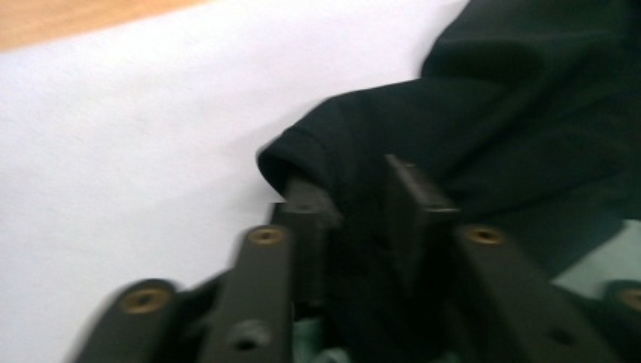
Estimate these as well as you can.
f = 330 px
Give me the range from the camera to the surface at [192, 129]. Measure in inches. 4.9in
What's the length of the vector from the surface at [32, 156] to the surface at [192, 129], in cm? 5.6cm
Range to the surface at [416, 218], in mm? 75mm
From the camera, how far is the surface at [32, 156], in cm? 11.6cm
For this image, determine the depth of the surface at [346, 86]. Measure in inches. 5.3in
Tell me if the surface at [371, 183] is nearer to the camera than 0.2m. yes
